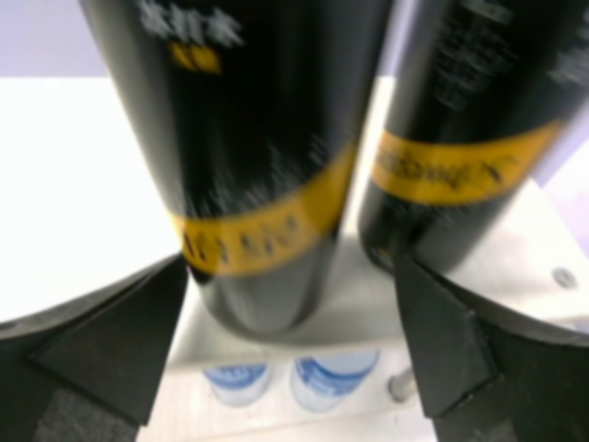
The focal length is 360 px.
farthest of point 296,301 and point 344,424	point 344,424
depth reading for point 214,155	74 mm
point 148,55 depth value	60 mm
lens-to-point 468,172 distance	115 mm
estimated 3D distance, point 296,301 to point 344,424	385 mm
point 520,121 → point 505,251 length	115 mm
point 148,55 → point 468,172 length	97 mm
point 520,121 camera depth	98 mm
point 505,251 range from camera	192 mm
